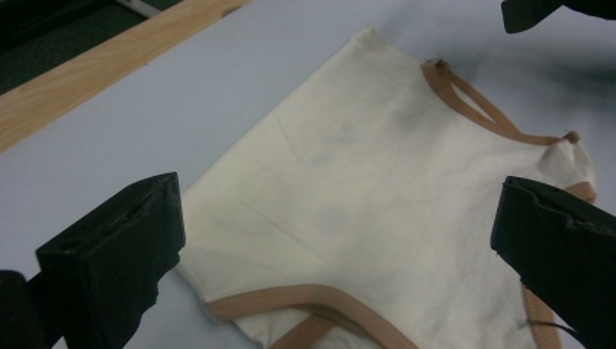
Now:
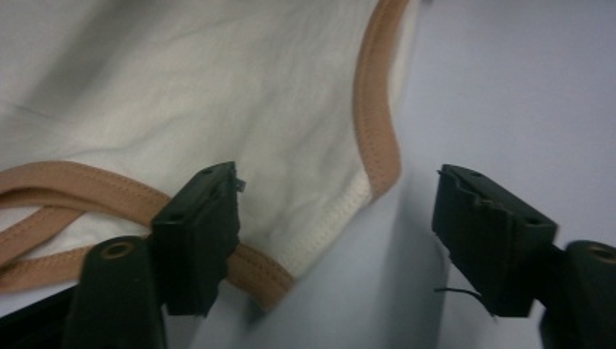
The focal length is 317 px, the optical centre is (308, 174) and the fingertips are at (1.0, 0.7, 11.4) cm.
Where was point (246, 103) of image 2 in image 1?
[446, 273]
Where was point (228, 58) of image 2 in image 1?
[430, 235]
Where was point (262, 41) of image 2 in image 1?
[453, 227]
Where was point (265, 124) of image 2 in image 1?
[460, 293]
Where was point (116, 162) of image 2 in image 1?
[358, 292]
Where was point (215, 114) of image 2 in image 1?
[426, 275]
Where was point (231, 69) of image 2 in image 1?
[433, 243]
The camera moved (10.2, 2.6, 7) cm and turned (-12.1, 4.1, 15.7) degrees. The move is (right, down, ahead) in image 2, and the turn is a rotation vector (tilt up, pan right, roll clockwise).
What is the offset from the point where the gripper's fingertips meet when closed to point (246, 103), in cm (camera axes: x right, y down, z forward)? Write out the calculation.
Match in image 1: (446, 273)
Lens distortion: small
Without the rotation = (446, 273) rotated by (12.1, -4.1, -15.7) degrees = (428, 167)
Disparity in x = 428 - 246 = 182 px
Pixels from centre = 428 - 308 = 120 px
Depth = (focal length · move right - pixels from centre · move ahead) / disparity = (317 · 10.2 - 120 · 7) / 182 = (3233.4 - 840) / 182 = 2393.4 / 182 = 13.2 cm
Right of the camera = (x - centre x) · depth / focal length = (246 - 308) · 13.2 / 317 = -2.6 cm
Down from the camera = (y - centre y) · depth / focal length = (103 - 174) · 13.2 / 317 = -3.0 cm
Offset = (right, down, depth) - fingertips = (-2.6, -3.0, 13.2) - (1.0, 0.7, 11.4) = (-3.6, -3.7, 1.8) cm
Would closing now pinch that exact spot? no
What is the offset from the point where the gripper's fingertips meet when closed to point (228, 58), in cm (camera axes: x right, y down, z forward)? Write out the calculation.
Match in image 1: (430, 235)
Lens distortion: small
Without the rotation = (430, 235) rotated by (12.1, -4.1, -15.7) degrees = (407, 136)
Disparity in x = 407 - 228 = 179 px
Pixels from centre = 407 - 308 = 99 px
Depth = (focal length · move right - pixels from centre · move ahead) / disparity = (317 · 10.2 - 99 · 7) / 179 = (3233.4 - 693) / 179 = 2540.4 / 179 = 14.2 cm
Right of the camera = (x - centre x) · depth / focal length = (228 - 308) · 14.2 / 317 = -3.6 cm
Down from the camera = (y - centre y) · depth / focal length = (58 - 174) · 14.2 / 317 = -5.2 cm
Offset = (right, down, depth) - fingertips = (-3.6, -5.2, 14.2) - (1.0, 0.7, 11.4) = (-4.6, -5.9, 2.8) cm
Would closing now pinch that exact spot? no
